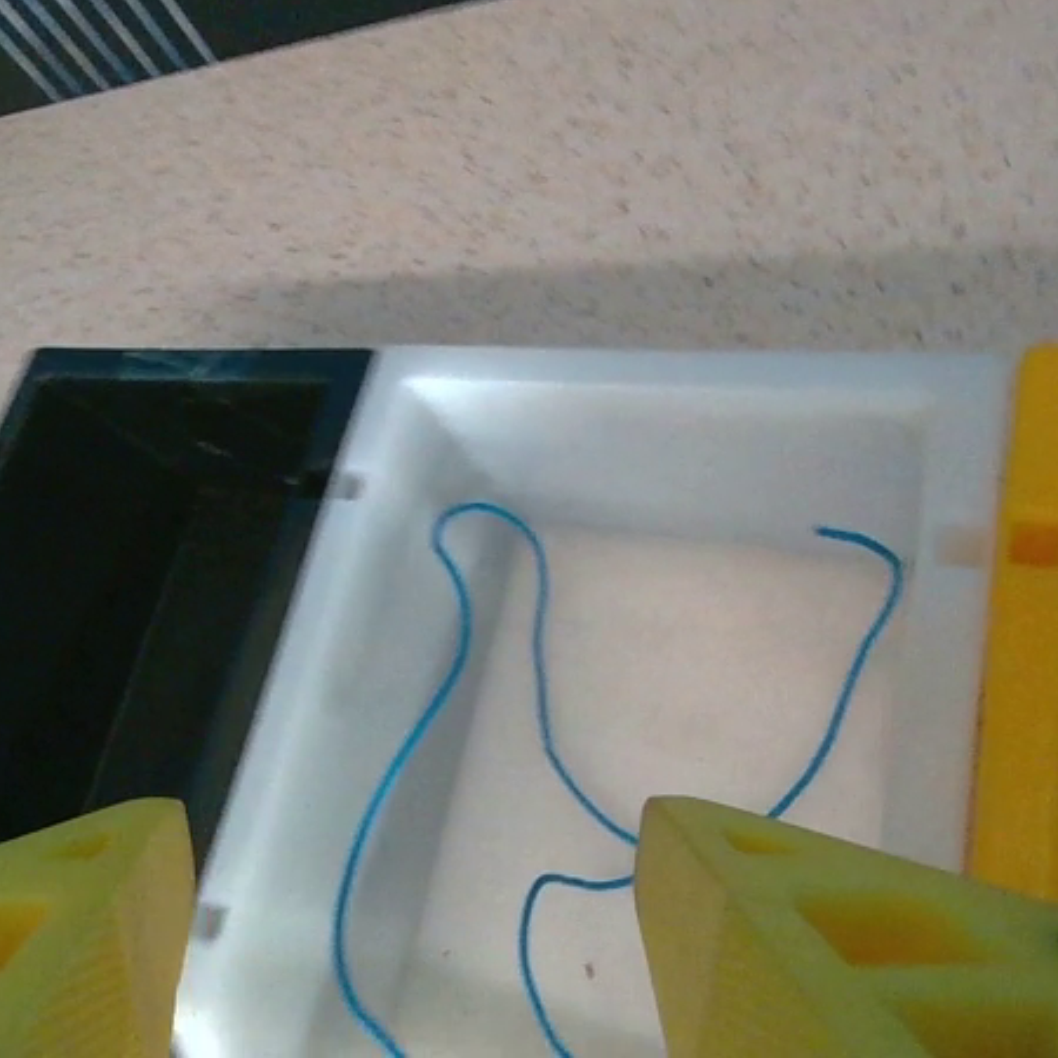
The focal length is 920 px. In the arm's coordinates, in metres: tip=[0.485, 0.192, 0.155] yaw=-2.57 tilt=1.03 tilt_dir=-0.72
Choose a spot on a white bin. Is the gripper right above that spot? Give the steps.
White bin: pixel (654, 377)
Where the gripper would land: (678, 933)
Offset right in the image ~ 0.025 m (measured parallel to the ground, though from here the point appears left of the landing spot)
Offset up in the image ~ 0.090 m
Image right, in the arm's axes = (cos(yaw), sin(yaw)) = (cos(-2.57), sin(-2.57)) = (-0.841, -0.541)
Image up, in the arm's axes = (-sin(yaw), cos(yaw)) = (0.541, -0.841)
Move = offset right * image right + offset up * image up = 0.025 * (-0.841, -0.541) + 0.090 * (0.541, -0.841) = (0.028, -0.089) m
Target = tip + move = (0.485, 0.192) + (0.028, -0.089) = (0.513, 0.103) m
Length of the move = sqrt(0.028**2 + (-0.089)**2) = 0.093 m
Lined up (within 0.02 m)? 0.093 >= 0.02, so no
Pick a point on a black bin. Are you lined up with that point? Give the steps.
Black bin: pixel (92, 612)
Where the gripper would land: (678, 933)
Offset right in the image ~ -0.156 m
Offset up in the image ~ 0.093 m
Image right, in the arm's axes = (cos(yaw), sin(yaw)) = (cos(-2.57), sin(-2.57)) = (-0.841, -0.541)
Image up, in the arm's axes = (-sin(yaw), cos(yaw)) = (0.541, -0.841)
Move = offset right * image right + offset up * image up = -0.156 * (-0.841, -0.541) + 0.093 * (0.541, -0.841) = (0.182, 0.006) m
Target = tip + move = (0.485, 0.192) + (0.182, 0.006) = (0.667, 0.198) m
Length of the move = sqrt(0.182**2 + 0.006**2) = 0.182 m
Lined up (within 0.02 m)? 0.182 >= 0.02, so no
